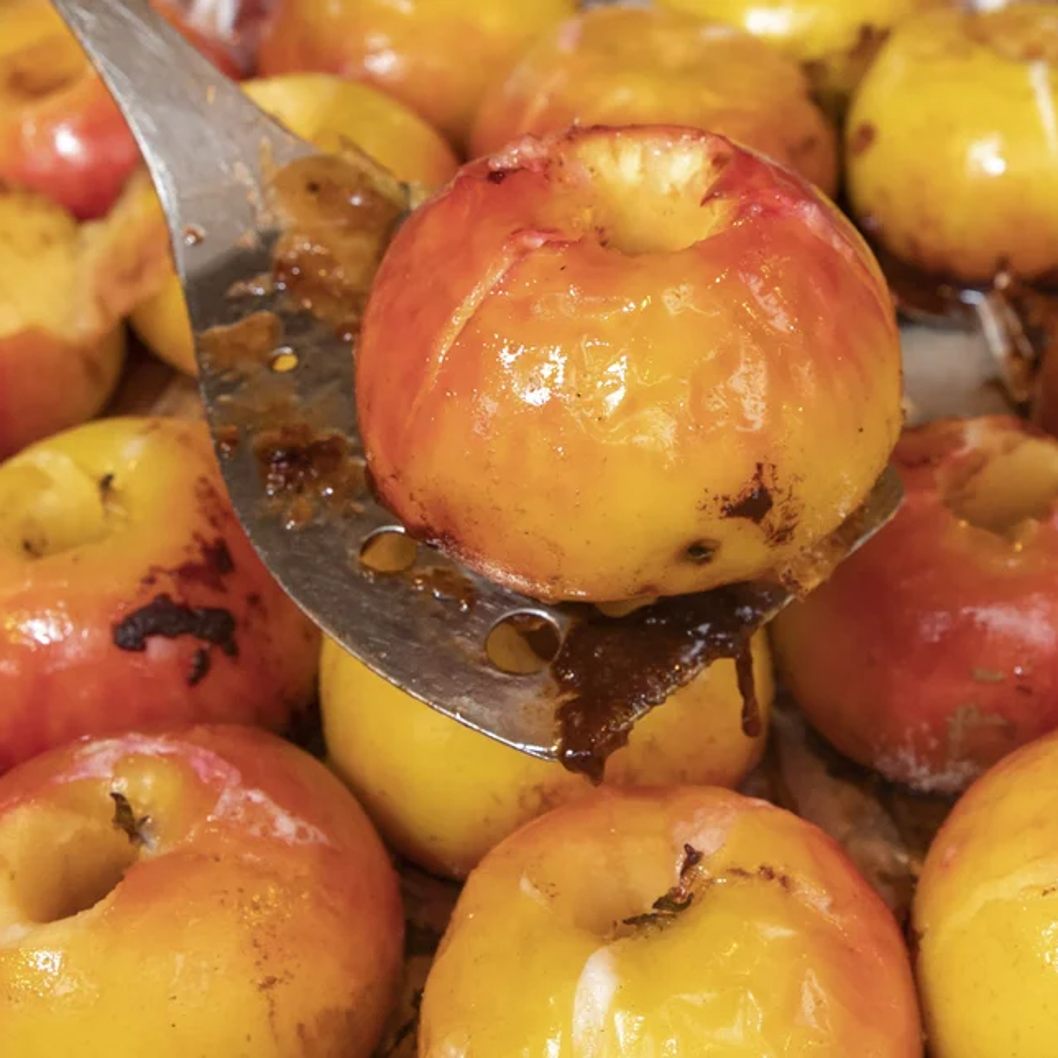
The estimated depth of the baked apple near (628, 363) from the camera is 11 in.
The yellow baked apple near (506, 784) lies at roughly 14 in from the camera.
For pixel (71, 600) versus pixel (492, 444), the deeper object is pixel (71, 600).
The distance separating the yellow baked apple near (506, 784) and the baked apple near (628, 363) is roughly 4 in.
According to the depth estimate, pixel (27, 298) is 17 in from the camera.
